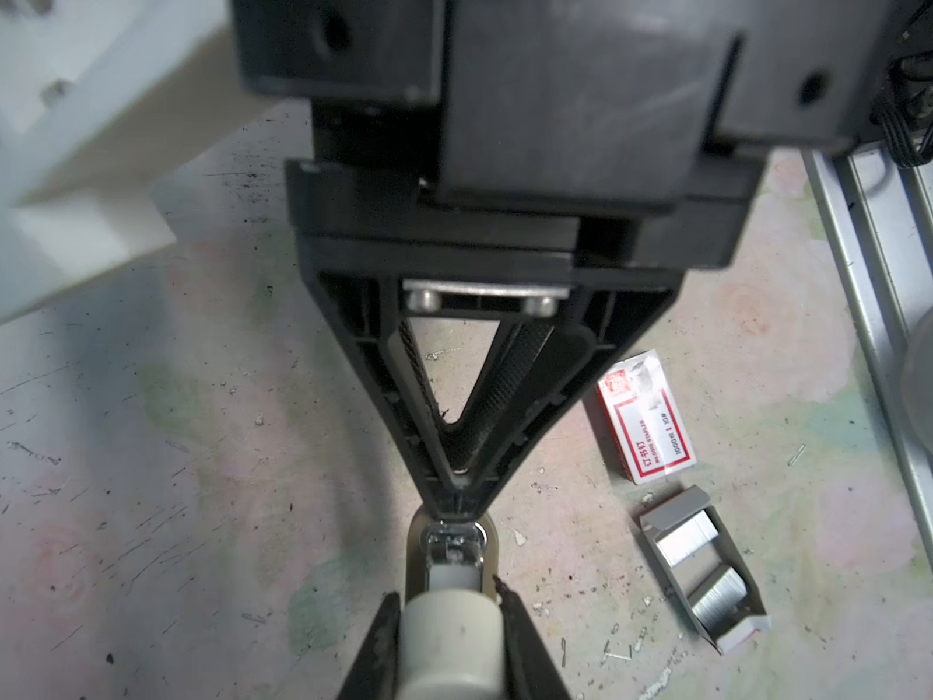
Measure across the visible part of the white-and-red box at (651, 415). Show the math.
Physical span ≈ 3.0 cm
Opposite edges: (613, 430), (675, 406)
Span in pixels = √((675 − 613)² + (430 − 406)²) = 66 px
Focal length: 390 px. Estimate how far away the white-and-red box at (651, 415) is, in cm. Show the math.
Distance from the camera = focal length × physical span / span in pixels = 390 × 3.0 / 66 = 17.7 cm
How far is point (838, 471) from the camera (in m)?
0.19
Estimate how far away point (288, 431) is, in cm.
19.2
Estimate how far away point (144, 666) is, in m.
0.18
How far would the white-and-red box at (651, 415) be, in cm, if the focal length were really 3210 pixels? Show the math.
Distance from the camera = focal length × physical span / span in pixels = 3210 × 3.0 / 66 = 145.9 cm
